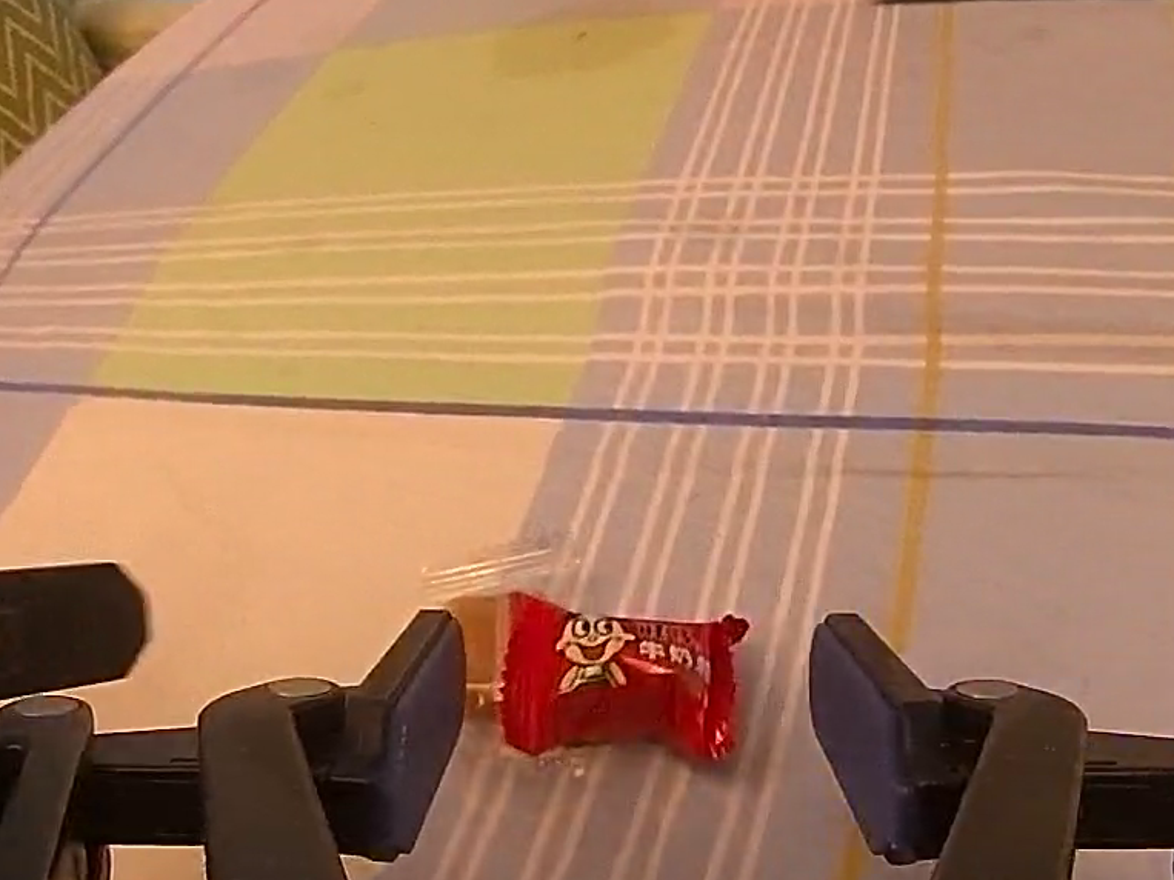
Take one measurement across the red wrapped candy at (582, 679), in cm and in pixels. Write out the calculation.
Real span ≈ 3.7 cm
Edge pixels: (499, 671), (735, 696)
Apparent span = √((735 − 499)² + (696 − 671)²) = 237 px
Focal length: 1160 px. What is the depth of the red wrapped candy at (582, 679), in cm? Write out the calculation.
Distance = focal length × real span ÷ apparent span = 1160 × 3.7 ÷ 237 = 18.1 cm
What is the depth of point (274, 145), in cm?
36.9
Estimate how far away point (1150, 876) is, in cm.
13.6
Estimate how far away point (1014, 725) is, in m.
0.09
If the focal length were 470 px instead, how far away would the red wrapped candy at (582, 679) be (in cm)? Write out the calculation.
Distance = focal length × real span ÷ apparent span = 470 × 3.7 ÷ 237 = 7.3 cm
